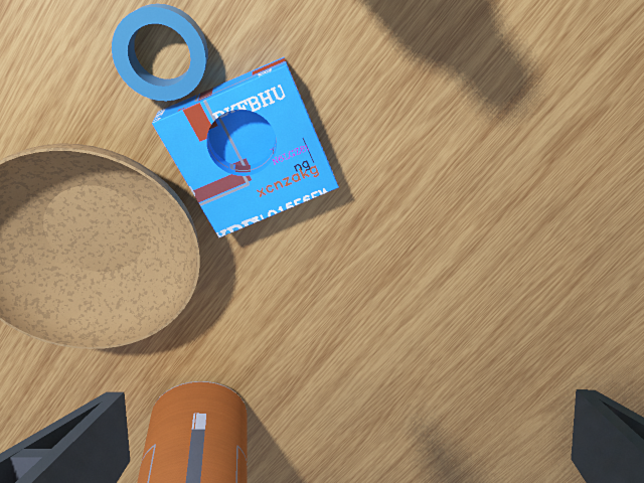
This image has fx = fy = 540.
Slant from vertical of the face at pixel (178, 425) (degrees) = 0
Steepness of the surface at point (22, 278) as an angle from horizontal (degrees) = 37
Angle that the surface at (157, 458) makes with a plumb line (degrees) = 0
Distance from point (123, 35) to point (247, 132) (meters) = 0.083
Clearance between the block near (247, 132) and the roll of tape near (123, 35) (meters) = 0.005
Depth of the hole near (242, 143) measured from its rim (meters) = 0.017
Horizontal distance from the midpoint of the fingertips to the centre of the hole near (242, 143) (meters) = 0.027
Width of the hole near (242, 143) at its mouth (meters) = 0.040
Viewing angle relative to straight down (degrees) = 29
